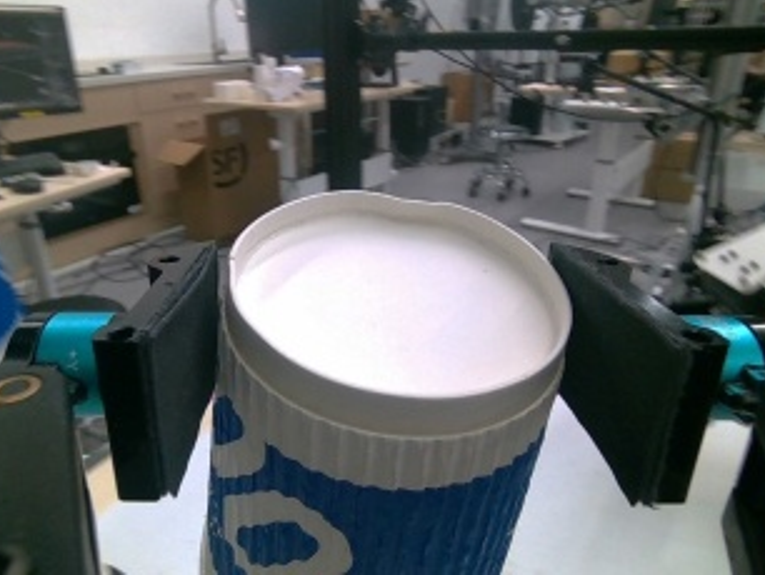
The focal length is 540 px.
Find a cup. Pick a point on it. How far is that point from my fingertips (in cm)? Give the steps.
Where the fingertips would meet: at (378, 309), depth ≈ 11.4 cm
Cup: at (396, 316), depth ≈ 9.1 cm
Ahead = object depth − fingertip depth = 9.1 − 11.4 = -2.3 cm
Right of the fingertips ≈ 0.1 cm
Down from the fingertips ≈ 0.0 cm
Straight-line distance = √(ahead² + right² + down²) = √((-2.3)² + 0.1² + 0.0²) = 2.3 cm
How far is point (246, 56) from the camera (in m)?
3.764
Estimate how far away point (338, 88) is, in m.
1.458
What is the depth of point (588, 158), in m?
4.267
